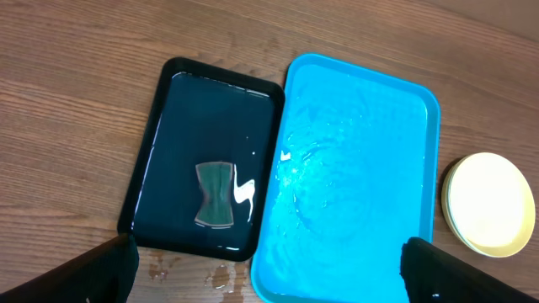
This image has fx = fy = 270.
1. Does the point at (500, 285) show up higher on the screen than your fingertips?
no
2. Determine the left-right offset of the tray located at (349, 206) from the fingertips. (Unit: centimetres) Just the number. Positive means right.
+13.2
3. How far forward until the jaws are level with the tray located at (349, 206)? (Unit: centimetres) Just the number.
30.1
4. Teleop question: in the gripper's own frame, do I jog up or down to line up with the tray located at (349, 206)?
down
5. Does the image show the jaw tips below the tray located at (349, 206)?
yes
